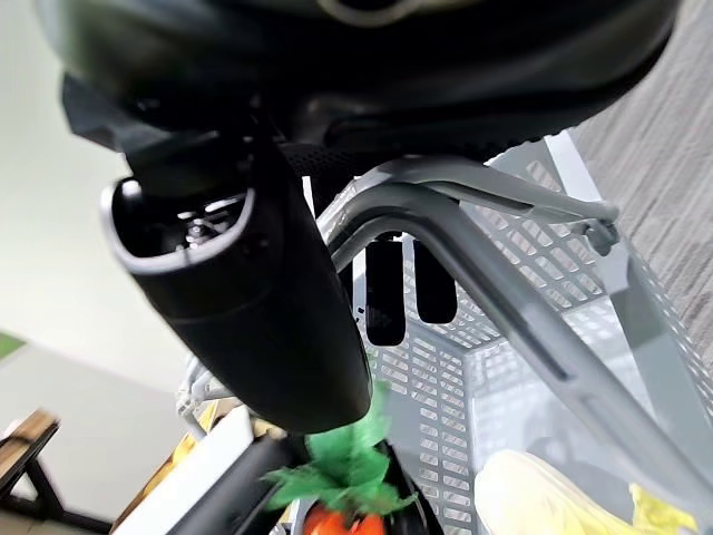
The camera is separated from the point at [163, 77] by 4.8 cm.
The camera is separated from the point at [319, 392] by 7.6 cm.
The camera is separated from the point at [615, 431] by 8.7 cm.
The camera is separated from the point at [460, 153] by 6.8 cm.
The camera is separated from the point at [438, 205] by 7.7 cm.
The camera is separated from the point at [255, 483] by 14.7 cm.
